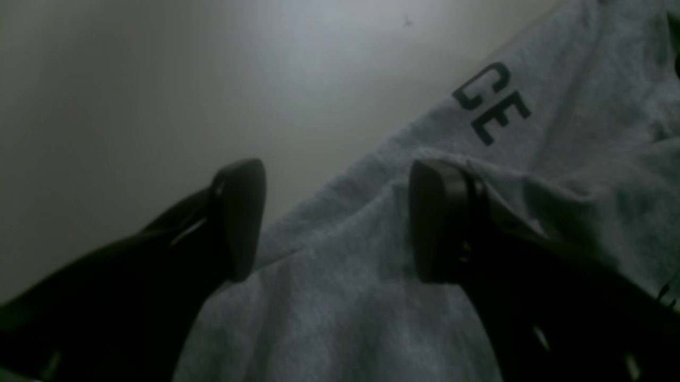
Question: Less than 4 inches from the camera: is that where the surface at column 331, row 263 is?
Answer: No.

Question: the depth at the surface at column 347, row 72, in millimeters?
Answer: The surface at column 347, row 72 appears at a camera distance of 161 millimeters.

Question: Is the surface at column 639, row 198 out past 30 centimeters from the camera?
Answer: No.

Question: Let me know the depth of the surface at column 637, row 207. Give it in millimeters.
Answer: The z-distance from the camera to the surface at column 637, row 207 is 142 millimeters.

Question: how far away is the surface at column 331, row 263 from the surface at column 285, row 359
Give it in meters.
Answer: distance from the surface at column 285, row 359 to the surface at column 331, row 263 is roughly 0.053 meters

